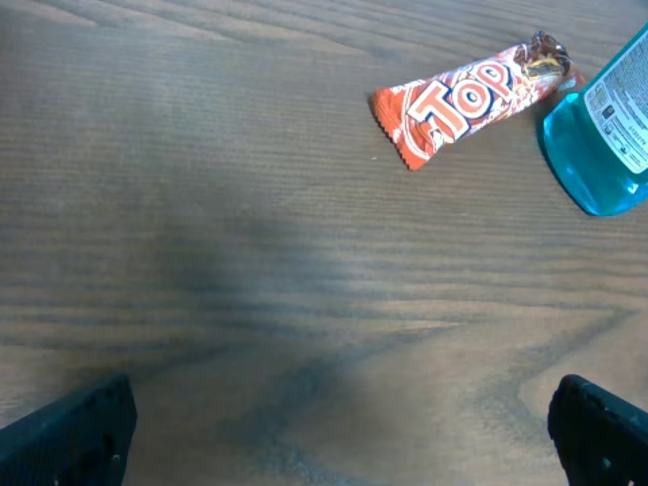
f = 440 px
3D distance between the bottle at (647, 108) and the surface at (421, 235) = 131 millimetres
camera range to the bar at (471, 105) = 259 millimetres
depth reading for the bottle at (647, 108) = 216 millimetres
Euclidean distance the bar at (471, 105) to the surface at (137, 467) = 246 millimetres
depth reading for the surface at (500, 91) = 268 millimetres
less depth (the surface at (38, 209) vs the surface at (455, 38)) = The surface at (38, 209)
depth to the surface at (446, 462) = 181 millimetres
farther from camera (the surface at (137, 467) vs the surface at (317, 300)) = The surface at (317, 300)
